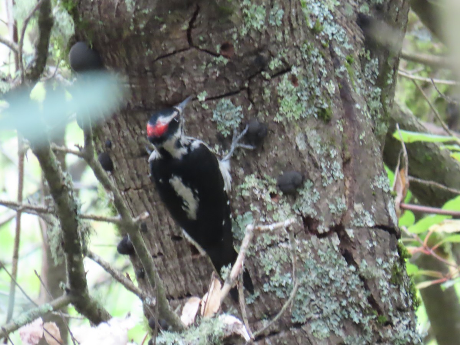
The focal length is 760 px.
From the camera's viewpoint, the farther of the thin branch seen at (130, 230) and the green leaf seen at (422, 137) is the green leaf.
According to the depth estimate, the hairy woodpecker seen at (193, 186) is 86.0 centimeters from the camera.
